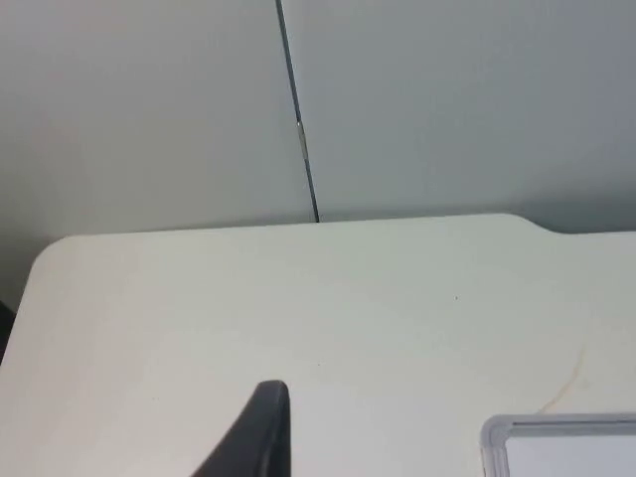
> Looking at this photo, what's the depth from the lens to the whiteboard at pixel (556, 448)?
18.9 inches
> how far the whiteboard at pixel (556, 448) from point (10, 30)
20.5 inches
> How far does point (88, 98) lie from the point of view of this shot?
20.1 inches
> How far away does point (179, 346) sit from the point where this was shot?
22.7 inches
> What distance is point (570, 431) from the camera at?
19.1 inches
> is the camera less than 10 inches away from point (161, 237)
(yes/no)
no
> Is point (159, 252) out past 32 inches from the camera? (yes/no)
no
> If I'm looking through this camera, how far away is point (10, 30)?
17.9 inches
